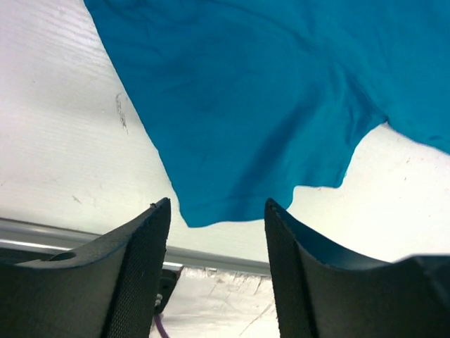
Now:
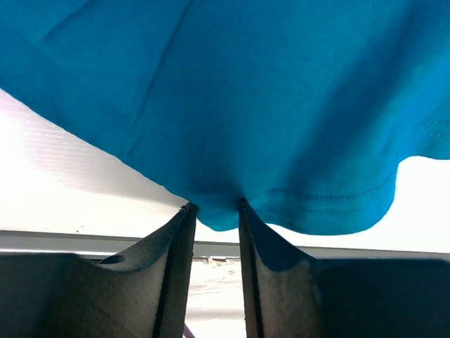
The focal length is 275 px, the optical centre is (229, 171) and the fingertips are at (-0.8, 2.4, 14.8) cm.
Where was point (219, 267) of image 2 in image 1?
[209, 278]
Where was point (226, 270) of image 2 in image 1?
[216, 280]
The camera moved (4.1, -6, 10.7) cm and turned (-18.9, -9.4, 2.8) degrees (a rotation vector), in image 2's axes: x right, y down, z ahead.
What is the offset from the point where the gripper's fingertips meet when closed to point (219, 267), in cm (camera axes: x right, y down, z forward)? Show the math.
In image 1: (209, 278)
Lens distortion: small
Corrected for the turn = (209, 278) rotated by (18.9, 9.4, -2.8) degrees = (257, 182)
Parallax in y = 182 - 267 = -85 px
Pixels from centre = 182 - 171 = 11 px
Depth = (focal length * move down - pixels from centre * move ahead) / parallax = (275 * (-6) - 11 * 10.7) / (-85) = (-1650 - 117.7) / (-85) = -1767.7 / (-85) = 20.8 cm
Right of the camera = (x - centre x) * depth / focal length = (219 - 229) * 20.8 / 275 = -0.8 cm
Down from the camera = (y - centre y) * depth / focal length = (267 - 171) * 20.8 / 275 = 7.3 cm
Offset = (right, down, depth) - fingertips = (-0.8, 7.3, 20.8) - (-0.8, 2.4, 14.8) = (0.0, 4.9, 6.0) cm
Is that point where the fingertips would close? no
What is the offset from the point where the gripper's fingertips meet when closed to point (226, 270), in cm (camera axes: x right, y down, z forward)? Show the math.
In image 1: (216, 280)
Lens distortion: small
Corrected for the turn = (216, 280) rotated by (18.9, 9.4, -2.8) degrees = (264, 184)
Parallax in y = 184 - 270 = -86 px
Pixels from centre = 184 - 171 = 13 px
Depth = (focal length * move down - pixels from centre * move ahead) / parallax = (275 * (-6) - 13 * 10.7) / (-86) = (-1650 - 139.1) / (-86) = -1789.1 / (-86) = 20.8 cm
Right of the camera = (x - centre x) * depth / focal length = (226 - 229) * 20.8 / 275 = -0.2 cm
Down from the camera = (y - centre y) * depth / focal length = (270 - 171) * 20.8 / 275 = 7.5 cm
Offset = (right, down, depth) - fingertips = (-0.2, 7.5, 20.8) - (-0.8, 2.4, 14.8) = (0.6, 5.1, 6.0) cm
Is that point where the fingertips would close? no
